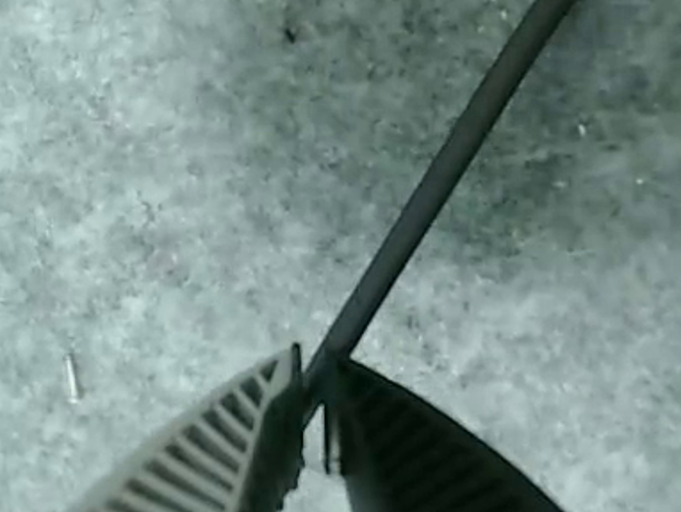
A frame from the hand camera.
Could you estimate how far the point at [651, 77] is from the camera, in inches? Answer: 4.6 in.
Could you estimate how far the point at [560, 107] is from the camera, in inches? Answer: 4.7 in.
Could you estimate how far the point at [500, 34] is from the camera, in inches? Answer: 4.7 in.
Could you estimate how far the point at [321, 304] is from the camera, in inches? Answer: 5.5 in.
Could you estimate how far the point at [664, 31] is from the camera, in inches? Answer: 4.5 in.
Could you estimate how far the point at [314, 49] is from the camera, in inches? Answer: 4.8 in.
